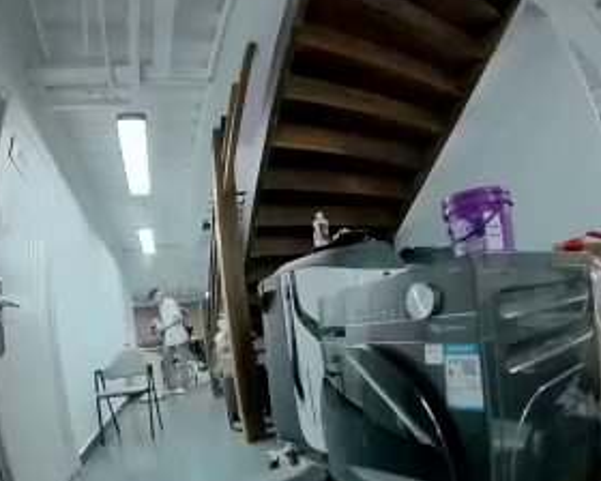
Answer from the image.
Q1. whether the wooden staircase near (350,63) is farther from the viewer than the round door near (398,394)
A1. yep

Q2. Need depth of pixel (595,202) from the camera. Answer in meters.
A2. 1.30 meters

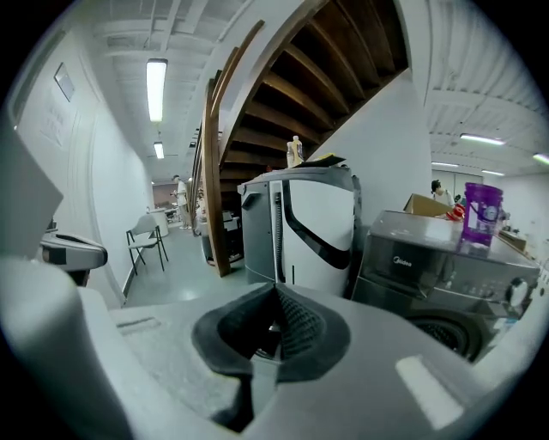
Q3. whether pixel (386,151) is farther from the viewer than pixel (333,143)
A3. nope

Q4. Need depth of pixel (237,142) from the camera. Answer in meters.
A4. 1.10 meters

